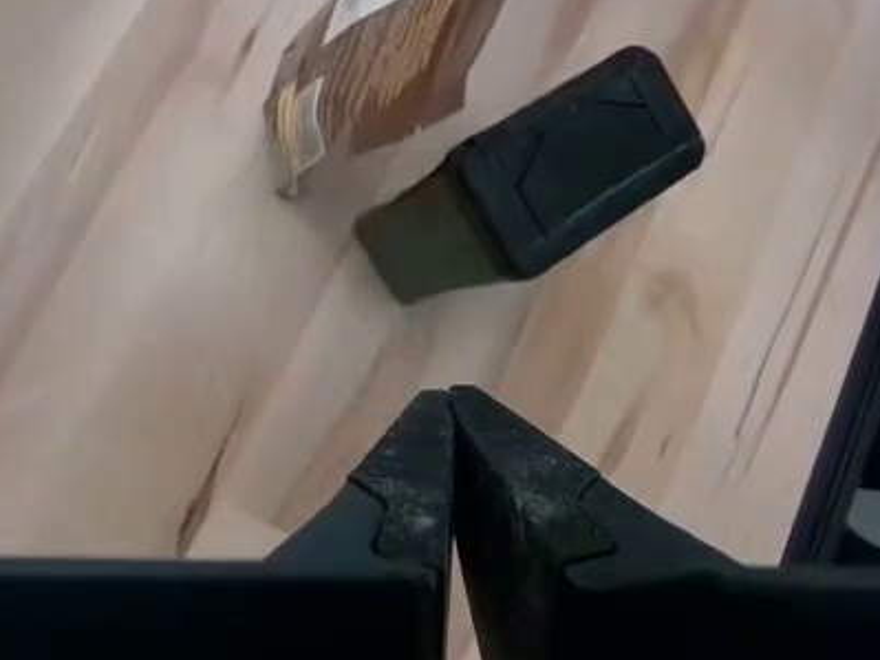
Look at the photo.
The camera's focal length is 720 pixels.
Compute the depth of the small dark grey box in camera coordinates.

Around 14.6 centimetres

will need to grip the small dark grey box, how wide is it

Around 3.1 centimetres

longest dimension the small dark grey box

Around 9.6 centimetres

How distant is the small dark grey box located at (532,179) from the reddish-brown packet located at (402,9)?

Around 4.2 centimetres

